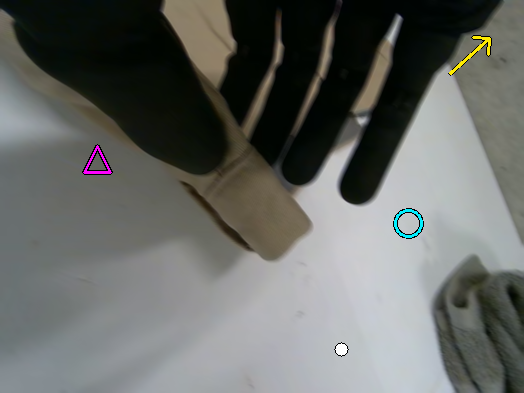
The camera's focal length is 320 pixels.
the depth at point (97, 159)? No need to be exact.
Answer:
Approximately 16 centimeters
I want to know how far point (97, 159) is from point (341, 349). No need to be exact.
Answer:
Approximately 21 centimeters
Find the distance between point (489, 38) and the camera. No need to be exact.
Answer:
Approximately 58 centimeters
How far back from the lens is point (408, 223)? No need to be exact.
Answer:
Approximately 34 centimeters
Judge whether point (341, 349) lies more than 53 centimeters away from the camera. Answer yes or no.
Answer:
No
